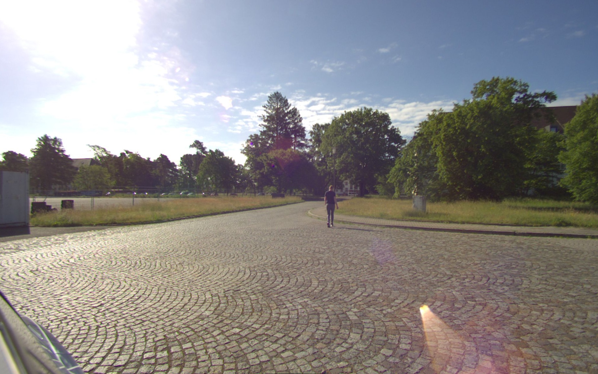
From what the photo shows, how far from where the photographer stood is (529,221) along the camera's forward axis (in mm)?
13019

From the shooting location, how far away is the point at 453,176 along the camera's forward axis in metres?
28.5

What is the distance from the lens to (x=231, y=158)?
7402 centimetres

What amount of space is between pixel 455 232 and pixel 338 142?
1808 inches

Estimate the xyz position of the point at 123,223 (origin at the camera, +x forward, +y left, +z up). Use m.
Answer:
(16.06, 8.83, -1.89)

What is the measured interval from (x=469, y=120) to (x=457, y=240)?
24264 mm

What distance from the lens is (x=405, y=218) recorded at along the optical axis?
1617cm

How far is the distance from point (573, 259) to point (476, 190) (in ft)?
85.6

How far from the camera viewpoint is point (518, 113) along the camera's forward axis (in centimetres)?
3008

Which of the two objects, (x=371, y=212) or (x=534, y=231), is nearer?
(x=534, y=231)

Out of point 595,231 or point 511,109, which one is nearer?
point 595,231

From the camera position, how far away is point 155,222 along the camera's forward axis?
17.5 metres

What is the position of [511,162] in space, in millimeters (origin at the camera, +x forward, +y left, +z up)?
(26817, -18727, 1942)

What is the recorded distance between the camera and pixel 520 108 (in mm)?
29537

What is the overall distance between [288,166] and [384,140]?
21134 mm

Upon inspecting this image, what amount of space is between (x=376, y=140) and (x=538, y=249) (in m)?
55.0

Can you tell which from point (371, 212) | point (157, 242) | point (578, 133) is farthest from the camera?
point (578, 133)

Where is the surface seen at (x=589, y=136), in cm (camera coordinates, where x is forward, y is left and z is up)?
(3205, -3043, 500)

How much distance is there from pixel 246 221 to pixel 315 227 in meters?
5.07

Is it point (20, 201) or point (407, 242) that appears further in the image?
point (20, 201)

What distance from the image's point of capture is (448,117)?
2912 cm

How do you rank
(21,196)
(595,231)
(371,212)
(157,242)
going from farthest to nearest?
(371,212) > (21,196) > (595,231) > (157,242)

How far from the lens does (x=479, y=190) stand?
101ft
